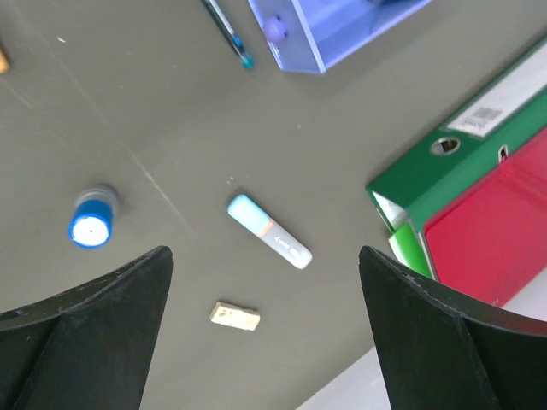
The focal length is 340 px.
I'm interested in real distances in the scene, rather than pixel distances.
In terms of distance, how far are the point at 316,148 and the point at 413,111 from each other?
0.409 feet

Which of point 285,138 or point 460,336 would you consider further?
point 285,138

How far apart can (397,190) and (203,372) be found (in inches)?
11.98

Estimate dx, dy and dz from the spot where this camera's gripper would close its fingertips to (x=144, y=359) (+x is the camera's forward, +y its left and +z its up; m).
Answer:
(-0.035, 0.041, -0.032)

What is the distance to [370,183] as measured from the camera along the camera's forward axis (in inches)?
15.06

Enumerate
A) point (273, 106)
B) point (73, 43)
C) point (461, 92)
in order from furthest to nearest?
point (461, 92)
point (273, 106)
point (73, 43)

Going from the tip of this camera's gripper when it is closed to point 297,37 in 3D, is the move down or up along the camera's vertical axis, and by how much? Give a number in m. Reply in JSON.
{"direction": "up", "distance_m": 0.145}

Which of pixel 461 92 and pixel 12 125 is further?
pixel 461 92

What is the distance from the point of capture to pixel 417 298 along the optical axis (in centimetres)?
9.1

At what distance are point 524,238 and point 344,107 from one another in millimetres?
300

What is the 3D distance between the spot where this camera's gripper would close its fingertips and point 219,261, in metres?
0.21

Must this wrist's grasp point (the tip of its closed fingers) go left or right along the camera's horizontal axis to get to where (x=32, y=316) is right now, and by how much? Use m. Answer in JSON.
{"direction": "left", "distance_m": 0.050}

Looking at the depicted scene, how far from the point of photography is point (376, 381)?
510 millimetres

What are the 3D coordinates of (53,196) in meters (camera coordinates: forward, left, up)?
(0.274, 0.181, 0.010)

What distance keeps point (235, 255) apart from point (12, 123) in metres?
0.22

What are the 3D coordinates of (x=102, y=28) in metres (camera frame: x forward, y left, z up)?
(0.248, 0.128, 0.134)

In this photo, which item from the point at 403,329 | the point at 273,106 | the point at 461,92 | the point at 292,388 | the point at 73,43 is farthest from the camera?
the point at 292,388

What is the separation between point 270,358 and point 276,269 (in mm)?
130

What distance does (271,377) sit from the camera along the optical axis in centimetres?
43.7

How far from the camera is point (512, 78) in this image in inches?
14.77

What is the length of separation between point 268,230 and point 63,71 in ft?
0.71

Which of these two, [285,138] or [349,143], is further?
[349,143]

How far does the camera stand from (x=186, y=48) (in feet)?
0.89

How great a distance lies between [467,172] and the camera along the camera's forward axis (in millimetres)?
333

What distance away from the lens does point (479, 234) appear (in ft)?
1.25

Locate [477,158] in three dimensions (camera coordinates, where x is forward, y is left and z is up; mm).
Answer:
(332, -204, 49)

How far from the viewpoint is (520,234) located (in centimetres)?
41.7
